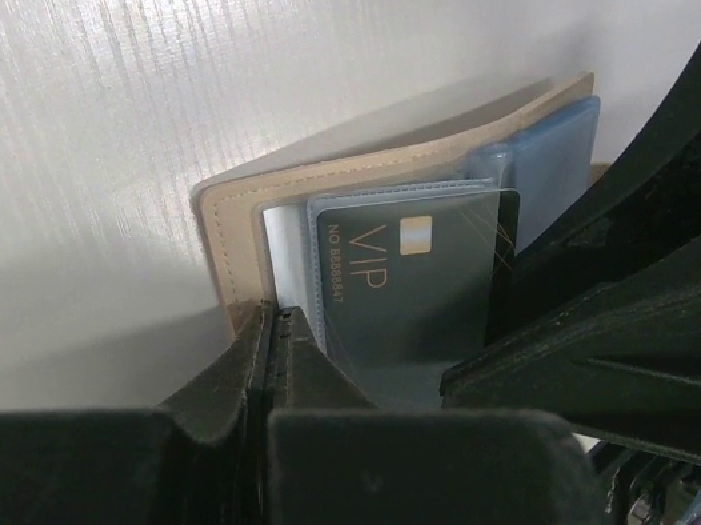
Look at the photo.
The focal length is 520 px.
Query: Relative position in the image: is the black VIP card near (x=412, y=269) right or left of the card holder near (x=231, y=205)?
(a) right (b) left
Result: a
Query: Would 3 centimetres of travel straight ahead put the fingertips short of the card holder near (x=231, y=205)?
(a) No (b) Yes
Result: a
